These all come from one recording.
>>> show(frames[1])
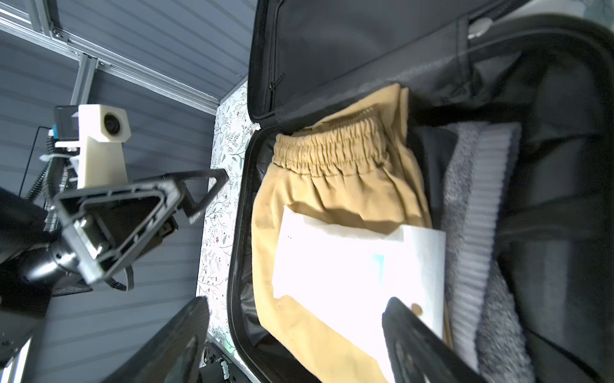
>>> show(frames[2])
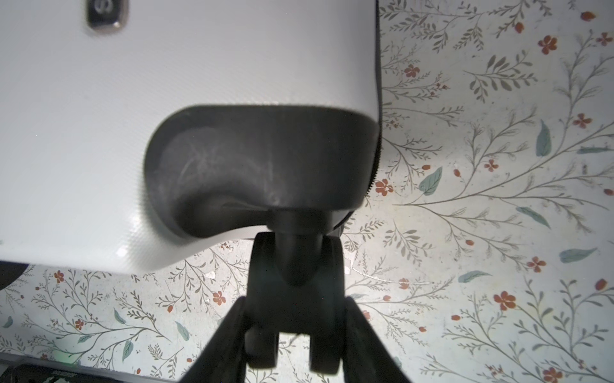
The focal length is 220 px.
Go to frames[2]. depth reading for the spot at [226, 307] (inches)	11
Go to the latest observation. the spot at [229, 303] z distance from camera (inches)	11
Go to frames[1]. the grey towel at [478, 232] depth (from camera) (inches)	6
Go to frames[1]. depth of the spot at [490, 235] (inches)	6
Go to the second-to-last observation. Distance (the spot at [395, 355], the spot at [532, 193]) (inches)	6
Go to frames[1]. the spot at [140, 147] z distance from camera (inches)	27
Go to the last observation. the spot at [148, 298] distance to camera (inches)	12
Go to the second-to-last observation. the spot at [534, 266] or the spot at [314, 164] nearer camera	spot at [534, 266]
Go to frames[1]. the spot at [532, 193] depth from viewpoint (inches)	6
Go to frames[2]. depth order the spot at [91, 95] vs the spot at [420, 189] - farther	spot at [420, 189]
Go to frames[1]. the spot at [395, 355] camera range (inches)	3
